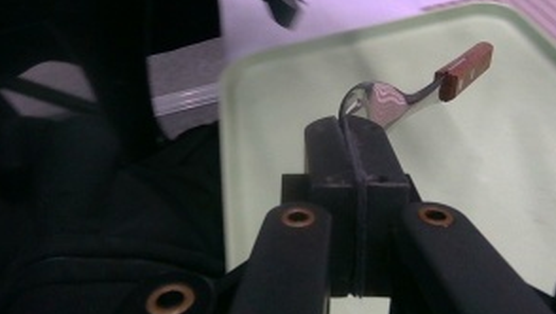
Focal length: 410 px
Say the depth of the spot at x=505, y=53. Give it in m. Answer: 0.317 m
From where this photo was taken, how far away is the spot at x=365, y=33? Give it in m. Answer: 0.363 m
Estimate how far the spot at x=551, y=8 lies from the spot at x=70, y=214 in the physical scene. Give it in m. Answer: 0.423 m
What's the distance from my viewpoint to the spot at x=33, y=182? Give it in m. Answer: 0.308 m
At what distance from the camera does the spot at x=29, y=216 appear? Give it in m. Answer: 0.292 m
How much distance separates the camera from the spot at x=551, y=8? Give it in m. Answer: 0.348 m
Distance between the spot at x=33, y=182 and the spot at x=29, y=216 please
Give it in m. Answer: 0.028 m
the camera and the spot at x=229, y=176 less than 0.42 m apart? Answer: yep
